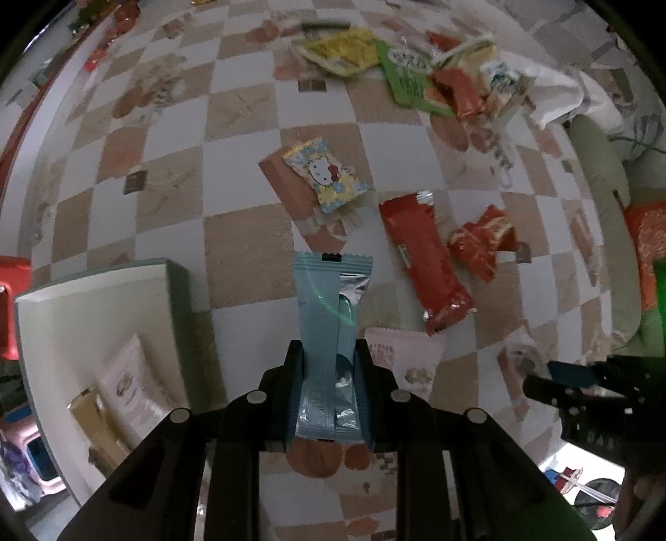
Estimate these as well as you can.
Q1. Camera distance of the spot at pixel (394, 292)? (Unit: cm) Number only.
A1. 17.1

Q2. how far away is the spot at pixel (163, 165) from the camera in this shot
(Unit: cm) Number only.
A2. 16.2

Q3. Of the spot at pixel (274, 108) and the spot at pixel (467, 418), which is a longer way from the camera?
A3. spot at pixel (274, 108)

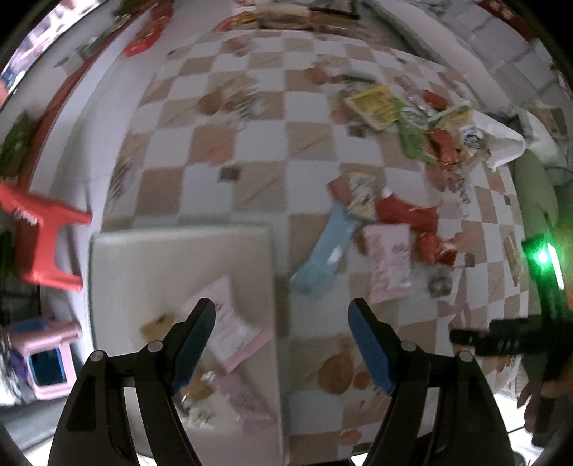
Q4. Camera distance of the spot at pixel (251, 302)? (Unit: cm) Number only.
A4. 20.9

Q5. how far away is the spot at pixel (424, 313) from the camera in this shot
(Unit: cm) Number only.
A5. 22.0

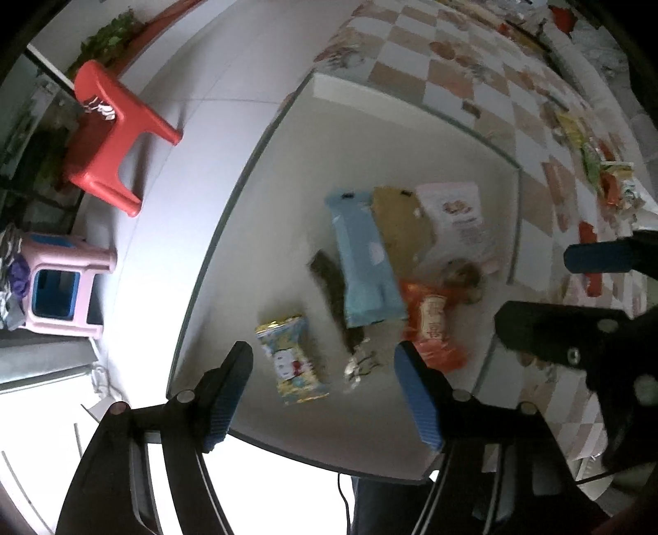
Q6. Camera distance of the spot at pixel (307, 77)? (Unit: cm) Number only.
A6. 16.2

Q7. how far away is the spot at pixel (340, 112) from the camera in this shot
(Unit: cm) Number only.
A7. 19.3

